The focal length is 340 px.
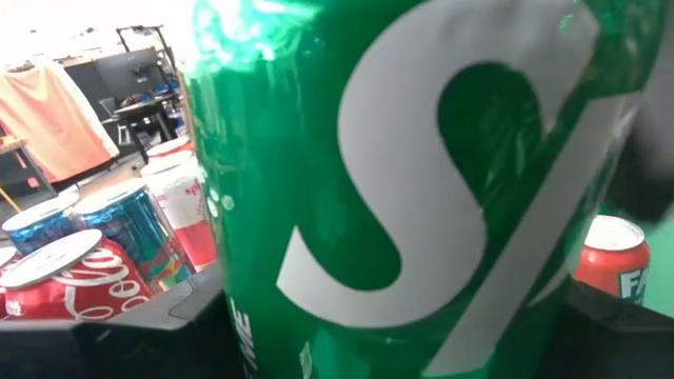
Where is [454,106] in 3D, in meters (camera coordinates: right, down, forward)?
(0.014, -0.011, 0.042)

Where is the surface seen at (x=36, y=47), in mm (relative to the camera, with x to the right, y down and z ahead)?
(-3529, -1683, 3926)

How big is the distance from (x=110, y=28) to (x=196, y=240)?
5111 millimetres

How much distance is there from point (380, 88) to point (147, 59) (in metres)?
4.44

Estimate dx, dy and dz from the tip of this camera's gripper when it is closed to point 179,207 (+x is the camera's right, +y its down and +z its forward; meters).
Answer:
(-0.173, -0.003, 0.236)

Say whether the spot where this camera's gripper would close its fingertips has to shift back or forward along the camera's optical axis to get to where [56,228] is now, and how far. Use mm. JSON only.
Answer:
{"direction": "forward", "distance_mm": 144}

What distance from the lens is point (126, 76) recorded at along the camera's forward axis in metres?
3.56

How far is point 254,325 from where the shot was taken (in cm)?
6.3

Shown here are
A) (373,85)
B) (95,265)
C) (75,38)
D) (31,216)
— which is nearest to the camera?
(373,85)

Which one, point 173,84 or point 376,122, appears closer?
point 376,122

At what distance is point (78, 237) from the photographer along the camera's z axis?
0.747 ft

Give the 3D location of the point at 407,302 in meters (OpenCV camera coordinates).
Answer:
(0.010, 0.017, 0.052)

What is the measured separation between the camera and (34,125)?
3774mm

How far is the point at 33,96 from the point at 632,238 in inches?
202.78

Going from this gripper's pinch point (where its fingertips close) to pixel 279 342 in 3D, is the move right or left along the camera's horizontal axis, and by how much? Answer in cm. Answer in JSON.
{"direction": "left", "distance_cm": 2.1}

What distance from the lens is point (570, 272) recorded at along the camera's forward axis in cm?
5.7

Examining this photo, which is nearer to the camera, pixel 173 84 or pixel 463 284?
pixel 463 284

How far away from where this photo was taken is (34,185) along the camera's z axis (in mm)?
3552

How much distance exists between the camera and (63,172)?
158.99 inches

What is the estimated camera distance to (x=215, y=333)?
6.4 cm

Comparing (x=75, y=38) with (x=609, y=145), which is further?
(x=75, y=38)

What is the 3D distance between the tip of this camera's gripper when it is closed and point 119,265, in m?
0.19

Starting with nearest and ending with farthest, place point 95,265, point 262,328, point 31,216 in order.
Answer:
point 262,328 < point 95,265 < point 31,216

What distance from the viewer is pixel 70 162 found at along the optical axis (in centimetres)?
404.2

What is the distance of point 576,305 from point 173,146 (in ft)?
1.47

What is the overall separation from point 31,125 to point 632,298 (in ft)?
16.85

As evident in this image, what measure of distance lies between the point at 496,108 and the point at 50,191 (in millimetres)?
4748
